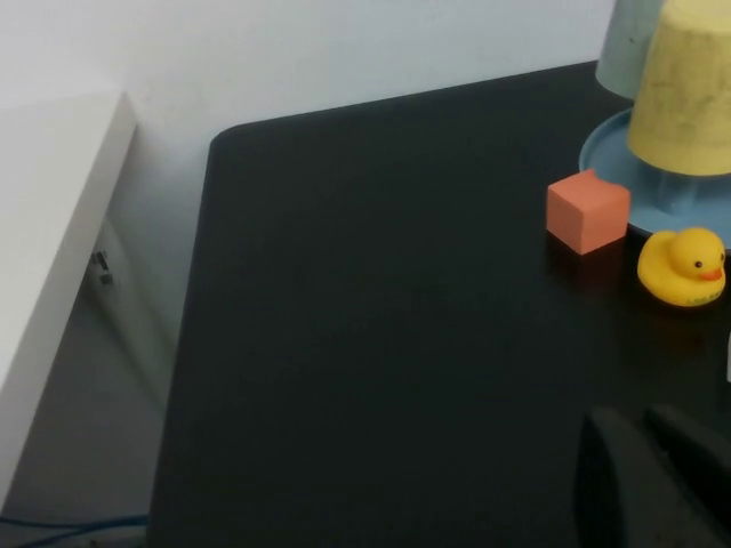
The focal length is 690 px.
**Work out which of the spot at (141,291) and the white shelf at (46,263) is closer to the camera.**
The white shelf at (46,263)

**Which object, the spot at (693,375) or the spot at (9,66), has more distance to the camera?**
The spot at (9,66)

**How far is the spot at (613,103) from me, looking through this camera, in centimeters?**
60.0 cm

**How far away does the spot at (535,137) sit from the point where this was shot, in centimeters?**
57.8 cm

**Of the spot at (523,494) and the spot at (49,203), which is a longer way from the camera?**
The spot at (49,203)

